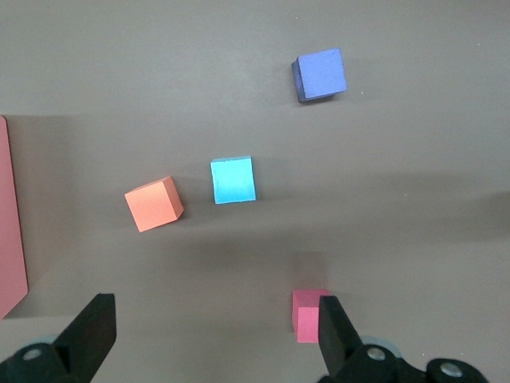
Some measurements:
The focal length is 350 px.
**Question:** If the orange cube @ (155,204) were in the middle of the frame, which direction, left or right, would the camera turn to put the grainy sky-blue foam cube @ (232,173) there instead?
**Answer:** right

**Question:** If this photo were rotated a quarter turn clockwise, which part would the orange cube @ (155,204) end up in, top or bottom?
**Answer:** top

